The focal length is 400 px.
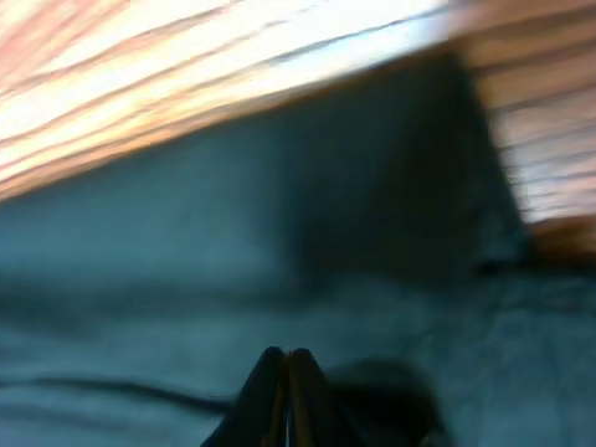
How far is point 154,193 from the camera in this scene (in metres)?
0.118

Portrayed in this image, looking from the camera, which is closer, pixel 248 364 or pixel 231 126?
pixel 231 126

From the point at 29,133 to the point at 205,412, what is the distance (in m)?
0.116

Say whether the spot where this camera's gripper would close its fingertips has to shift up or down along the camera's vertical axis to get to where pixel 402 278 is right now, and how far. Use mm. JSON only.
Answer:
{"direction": "up", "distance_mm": 20}

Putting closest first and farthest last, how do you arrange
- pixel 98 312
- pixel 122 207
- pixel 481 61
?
pixel 481 61 < pixel 122 207 < pixel 98 312

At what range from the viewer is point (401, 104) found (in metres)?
0.085

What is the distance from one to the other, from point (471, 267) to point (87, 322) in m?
0.140

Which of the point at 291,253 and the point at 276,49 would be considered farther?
the point at 291,253

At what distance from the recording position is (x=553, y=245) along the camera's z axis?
0.090m

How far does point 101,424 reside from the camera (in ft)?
0.579

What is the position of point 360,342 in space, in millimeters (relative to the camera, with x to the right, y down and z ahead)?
(18, 35, 120)

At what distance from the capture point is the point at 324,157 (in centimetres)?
9.6

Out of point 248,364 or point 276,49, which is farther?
point 248,364

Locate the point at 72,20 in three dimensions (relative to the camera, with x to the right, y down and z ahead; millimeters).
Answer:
(-56, -50, 97)

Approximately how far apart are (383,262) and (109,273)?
9.5 cm

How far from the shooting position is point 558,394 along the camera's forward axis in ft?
0.351

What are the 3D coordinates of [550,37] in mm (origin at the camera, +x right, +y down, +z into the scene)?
(44, -32, 71)

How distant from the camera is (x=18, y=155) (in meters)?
0.128

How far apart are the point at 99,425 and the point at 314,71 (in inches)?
7.05

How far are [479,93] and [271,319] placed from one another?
0.085m

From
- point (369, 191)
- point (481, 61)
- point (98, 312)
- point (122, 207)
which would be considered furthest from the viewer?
point (98, 312)

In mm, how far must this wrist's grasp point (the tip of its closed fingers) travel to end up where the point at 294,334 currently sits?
31

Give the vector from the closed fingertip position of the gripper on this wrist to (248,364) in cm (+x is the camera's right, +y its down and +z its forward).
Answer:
(-1.4, 1.4, 4.3)

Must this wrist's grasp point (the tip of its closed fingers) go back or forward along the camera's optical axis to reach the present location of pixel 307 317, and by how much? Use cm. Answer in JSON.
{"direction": "forward", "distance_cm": 2.7}

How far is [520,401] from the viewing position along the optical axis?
11.1cm

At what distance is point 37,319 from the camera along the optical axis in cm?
16.5

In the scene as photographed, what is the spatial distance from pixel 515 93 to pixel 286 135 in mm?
48
